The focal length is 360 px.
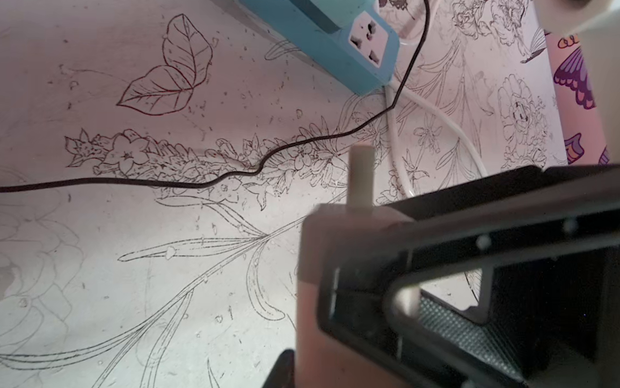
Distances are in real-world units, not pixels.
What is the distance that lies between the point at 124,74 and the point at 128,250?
88 millimetres

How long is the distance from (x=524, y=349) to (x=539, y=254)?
7.1 centimetres

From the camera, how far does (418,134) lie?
33.8 centimetres

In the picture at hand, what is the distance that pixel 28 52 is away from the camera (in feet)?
0.612

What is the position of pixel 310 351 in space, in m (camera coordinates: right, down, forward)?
(0.001, 0.031, 0.081)

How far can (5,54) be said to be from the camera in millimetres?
182

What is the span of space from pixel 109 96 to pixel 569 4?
0.211m

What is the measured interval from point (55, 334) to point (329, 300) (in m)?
0.171

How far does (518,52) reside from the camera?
0.472 meters

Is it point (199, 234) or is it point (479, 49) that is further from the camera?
point (479, 49)

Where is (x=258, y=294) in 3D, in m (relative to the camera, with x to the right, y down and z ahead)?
(-0.031, 0.059, 0.241)

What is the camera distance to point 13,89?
0.183 meters

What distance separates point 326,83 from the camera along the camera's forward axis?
281 millimetres

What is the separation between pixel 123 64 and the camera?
8.16 inches

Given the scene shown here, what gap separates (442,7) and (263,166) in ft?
0.922

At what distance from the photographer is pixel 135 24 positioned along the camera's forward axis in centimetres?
21.2

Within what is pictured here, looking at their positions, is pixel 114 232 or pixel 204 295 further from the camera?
pixel 204 295

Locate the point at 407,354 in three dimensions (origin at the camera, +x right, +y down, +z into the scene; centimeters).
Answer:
(1.9, 2.9, 7.0)

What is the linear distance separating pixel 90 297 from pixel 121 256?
0.84 inches

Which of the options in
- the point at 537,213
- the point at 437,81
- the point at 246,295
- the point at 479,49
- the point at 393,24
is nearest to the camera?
the point at 537,213

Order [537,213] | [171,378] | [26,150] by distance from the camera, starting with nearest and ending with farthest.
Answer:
[537,213] < [26,150] < [171,378]

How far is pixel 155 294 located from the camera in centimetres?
21.0

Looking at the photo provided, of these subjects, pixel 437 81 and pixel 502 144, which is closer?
pixel 437 81
